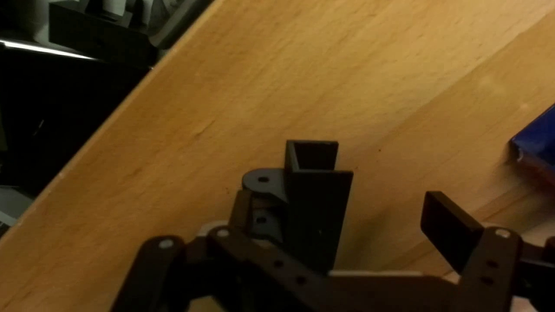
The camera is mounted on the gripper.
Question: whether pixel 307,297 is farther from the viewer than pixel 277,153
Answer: no

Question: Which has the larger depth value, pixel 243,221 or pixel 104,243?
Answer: pixel 104,243

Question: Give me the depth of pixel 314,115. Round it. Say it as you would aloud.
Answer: eighteen centimetres

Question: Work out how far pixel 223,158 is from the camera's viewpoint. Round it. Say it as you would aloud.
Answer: nineteen centimetres

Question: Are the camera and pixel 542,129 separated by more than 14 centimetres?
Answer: yes

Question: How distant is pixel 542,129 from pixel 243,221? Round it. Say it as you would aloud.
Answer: eighteen centimetres

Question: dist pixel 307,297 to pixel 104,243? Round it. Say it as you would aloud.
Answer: nineteen centimetres

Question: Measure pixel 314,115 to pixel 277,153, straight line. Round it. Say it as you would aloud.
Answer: three centimetres

